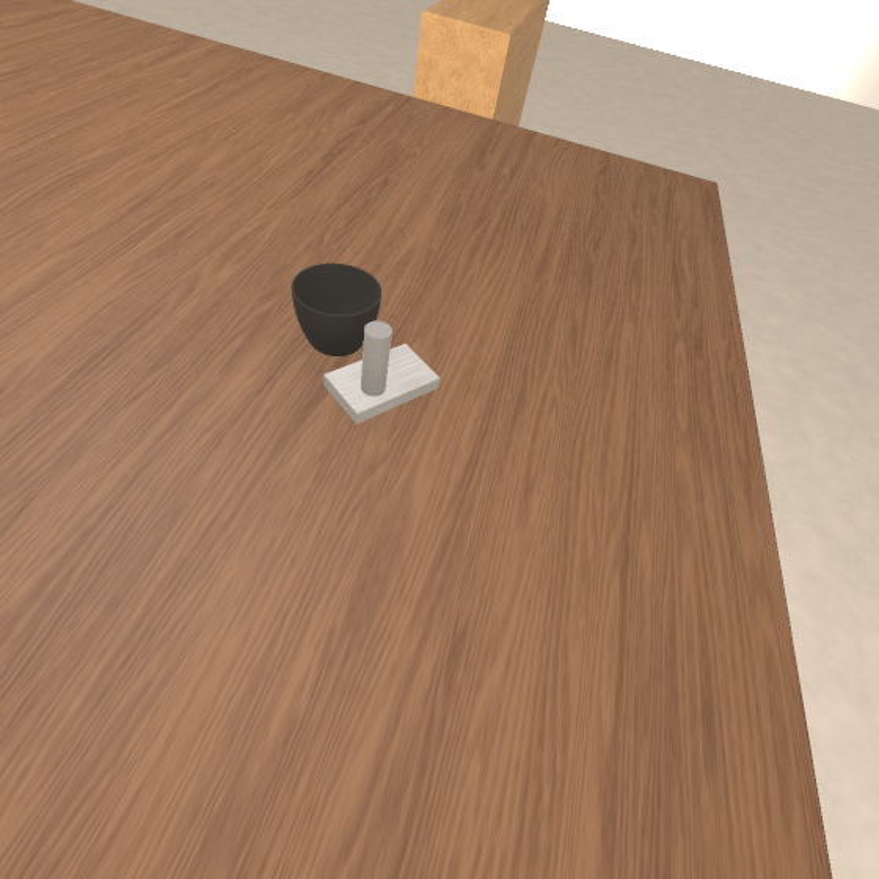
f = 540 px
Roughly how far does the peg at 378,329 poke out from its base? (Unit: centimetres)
4
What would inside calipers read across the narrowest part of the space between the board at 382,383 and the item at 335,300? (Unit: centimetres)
1
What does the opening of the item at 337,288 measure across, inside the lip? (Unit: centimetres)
5
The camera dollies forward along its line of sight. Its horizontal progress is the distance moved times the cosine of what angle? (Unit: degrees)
49
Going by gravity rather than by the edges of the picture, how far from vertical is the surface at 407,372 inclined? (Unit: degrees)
90
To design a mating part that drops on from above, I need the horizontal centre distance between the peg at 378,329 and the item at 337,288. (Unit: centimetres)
6
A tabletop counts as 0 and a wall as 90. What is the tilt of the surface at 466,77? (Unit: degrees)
90
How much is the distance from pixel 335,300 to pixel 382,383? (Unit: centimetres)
9
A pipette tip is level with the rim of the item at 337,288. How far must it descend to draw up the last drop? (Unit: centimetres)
3
